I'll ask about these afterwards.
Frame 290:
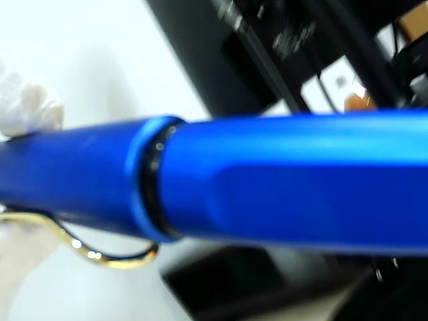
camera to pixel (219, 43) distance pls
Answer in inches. 21.2 inches
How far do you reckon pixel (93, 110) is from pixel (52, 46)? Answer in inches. 5.9 inches
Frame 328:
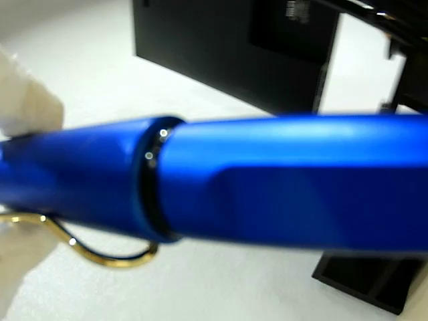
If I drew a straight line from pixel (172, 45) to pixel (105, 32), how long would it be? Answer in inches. 22.2 inches
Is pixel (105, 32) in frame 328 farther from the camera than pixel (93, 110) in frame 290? yes
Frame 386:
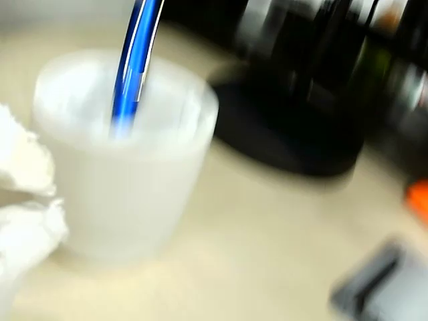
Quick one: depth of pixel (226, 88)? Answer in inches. 13.8 inches
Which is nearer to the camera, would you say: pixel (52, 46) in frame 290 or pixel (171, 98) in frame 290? pixel (52, 46) in frame 290
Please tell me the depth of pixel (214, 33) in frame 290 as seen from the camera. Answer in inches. 21.3 inches
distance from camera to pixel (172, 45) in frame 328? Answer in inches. 24.5 inches
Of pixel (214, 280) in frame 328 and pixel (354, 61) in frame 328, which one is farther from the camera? pixel (354, 61) in frame 328
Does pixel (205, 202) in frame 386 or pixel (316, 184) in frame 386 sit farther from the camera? pixel (316, 184) in frame 386
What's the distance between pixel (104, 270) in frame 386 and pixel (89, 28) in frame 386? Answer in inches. 14.1 inches
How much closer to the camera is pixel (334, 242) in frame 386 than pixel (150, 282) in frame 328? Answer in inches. 8.1 inches
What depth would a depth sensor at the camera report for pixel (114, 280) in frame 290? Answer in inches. 19.0 inches
